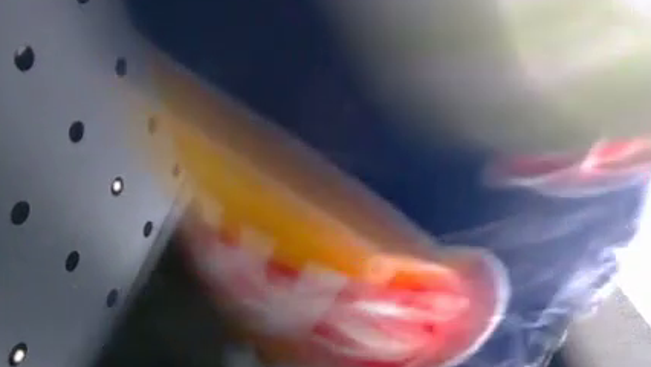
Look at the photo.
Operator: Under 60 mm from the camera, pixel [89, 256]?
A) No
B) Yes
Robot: A)
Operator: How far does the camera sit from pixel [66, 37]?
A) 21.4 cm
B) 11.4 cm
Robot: B)
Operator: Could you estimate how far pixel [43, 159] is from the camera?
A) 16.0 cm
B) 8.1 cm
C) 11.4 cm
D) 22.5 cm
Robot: C)
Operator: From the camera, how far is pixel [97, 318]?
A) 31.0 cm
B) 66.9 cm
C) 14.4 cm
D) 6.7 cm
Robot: C)
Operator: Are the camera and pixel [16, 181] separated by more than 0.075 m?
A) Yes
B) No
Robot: A)
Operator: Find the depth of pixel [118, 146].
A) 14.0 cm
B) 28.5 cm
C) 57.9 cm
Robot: A)
